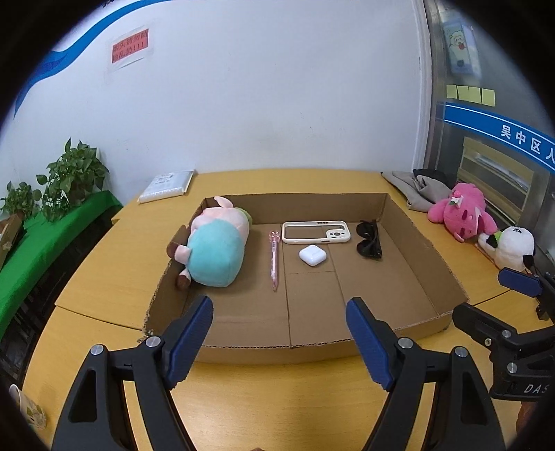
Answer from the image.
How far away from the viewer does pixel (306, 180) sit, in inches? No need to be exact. Roughly 31 in from the viewpoint.
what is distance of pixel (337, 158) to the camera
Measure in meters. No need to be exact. The camera is 0.88 m from pixel (337, 158).
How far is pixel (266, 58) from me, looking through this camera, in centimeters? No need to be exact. Close to 61 cm.
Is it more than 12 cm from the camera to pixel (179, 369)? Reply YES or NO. NO
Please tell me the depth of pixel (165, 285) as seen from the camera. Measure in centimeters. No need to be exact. 26 cm from the camera.
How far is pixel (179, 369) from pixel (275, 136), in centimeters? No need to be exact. Approximately 89 cm.
